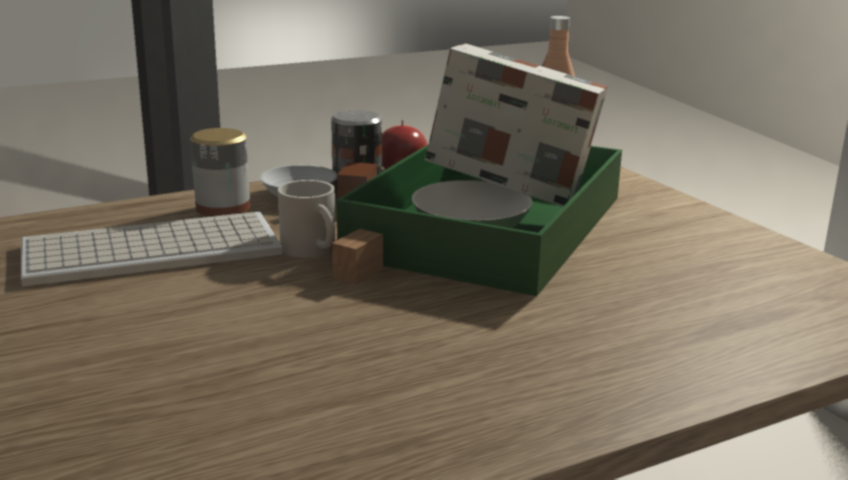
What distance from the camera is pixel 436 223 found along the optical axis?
1129 mm

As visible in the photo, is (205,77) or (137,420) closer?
(137,420)

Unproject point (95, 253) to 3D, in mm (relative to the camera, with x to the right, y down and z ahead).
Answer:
(-395, 16, 1164)

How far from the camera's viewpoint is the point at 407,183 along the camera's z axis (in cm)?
135.1

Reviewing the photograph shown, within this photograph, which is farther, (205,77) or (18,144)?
(18,144)

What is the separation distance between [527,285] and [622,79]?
486.9 cm

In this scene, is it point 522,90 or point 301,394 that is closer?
point 301,394

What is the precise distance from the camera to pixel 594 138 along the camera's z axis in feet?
14.875

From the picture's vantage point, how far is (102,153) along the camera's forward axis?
4169mm

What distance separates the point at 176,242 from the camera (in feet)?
3.942

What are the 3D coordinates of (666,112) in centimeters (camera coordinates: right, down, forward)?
(125.7, -66.1, 502.3)

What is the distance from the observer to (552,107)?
124.1 cm

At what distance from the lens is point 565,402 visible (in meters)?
0.893

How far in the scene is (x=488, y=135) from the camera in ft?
4.216

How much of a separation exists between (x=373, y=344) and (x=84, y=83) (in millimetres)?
4875

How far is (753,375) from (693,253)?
0.313 meters

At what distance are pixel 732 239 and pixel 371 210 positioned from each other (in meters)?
0.489

